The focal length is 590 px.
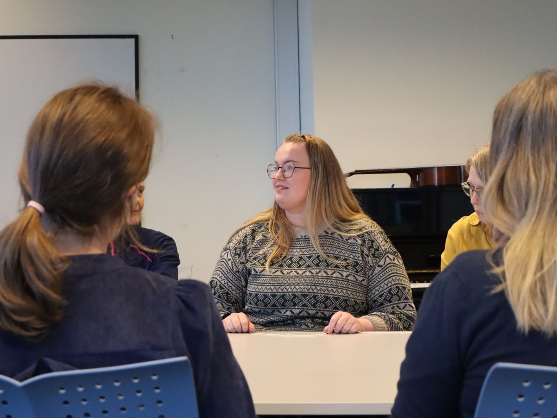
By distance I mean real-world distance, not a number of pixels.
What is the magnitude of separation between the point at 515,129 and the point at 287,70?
3.38m

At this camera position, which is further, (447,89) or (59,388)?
(447,89)

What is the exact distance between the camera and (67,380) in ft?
2.71

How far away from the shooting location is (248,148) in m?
4.23

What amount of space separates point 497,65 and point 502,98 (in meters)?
2.79

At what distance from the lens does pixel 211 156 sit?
421cm

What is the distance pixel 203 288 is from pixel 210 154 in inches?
129

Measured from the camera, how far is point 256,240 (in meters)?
2.42

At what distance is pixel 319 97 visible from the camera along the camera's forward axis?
3.49 m

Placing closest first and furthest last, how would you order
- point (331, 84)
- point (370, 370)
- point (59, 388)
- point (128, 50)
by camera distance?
1. point (59, 388)
2. point (370, 370)
3. point (331, 84)
4. point (128, 50)

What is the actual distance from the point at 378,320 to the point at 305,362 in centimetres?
67

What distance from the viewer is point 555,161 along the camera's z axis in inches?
36.2

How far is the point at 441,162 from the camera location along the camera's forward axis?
3548 mm

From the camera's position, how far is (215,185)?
421 centimetres

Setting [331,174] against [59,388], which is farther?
[331,174]

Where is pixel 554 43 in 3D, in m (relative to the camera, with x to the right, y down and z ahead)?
(1.68, -1.01, 3.59)

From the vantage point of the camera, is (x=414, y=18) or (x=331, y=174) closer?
(x=331, y=174)

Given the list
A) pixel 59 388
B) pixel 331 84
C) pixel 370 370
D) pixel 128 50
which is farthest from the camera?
pixel 128 50

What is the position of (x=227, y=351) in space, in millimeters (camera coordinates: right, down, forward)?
(-84, 238, 989)

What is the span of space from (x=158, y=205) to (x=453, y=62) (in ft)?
7.13

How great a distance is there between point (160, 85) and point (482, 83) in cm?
215

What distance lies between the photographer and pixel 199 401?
97cm

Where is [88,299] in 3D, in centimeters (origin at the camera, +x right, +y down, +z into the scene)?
(-30, 14, 94)
